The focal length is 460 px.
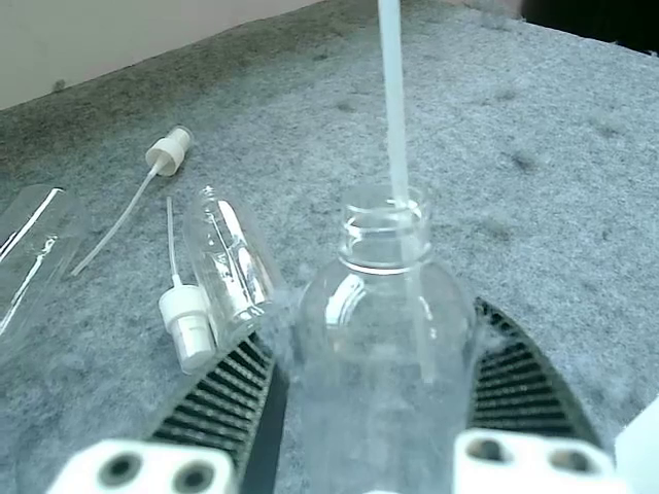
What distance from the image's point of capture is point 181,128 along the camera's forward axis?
0.35 meters

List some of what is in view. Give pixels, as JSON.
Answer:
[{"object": "uncapped bottle", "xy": [380, 351]}]

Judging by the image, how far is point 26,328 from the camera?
24.1cm

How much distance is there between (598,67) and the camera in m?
0.48

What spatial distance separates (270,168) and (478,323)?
0.26 metres

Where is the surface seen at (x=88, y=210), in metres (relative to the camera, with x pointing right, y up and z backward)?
(-0.160, 0.024, -0.310)

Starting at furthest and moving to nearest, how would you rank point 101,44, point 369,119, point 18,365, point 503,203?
point 101,44, point 369,119, point 503,203, point 18,365

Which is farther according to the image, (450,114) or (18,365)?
(450,114)

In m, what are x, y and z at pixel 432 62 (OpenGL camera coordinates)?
(0.109, 0.192, -0.486)

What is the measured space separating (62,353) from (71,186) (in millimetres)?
144

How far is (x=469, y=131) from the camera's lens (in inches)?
15.16

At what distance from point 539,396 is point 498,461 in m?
0.02

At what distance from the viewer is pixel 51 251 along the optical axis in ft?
0.92

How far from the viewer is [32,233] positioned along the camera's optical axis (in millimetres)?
293

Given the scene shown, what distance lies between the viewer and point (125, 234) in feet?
0.96

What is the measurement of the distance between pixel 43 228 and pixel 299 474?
224 mm

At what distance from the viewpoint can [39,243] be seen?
28.6 centimetres

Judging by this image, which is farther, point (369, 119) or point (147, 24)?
point (147, 24)
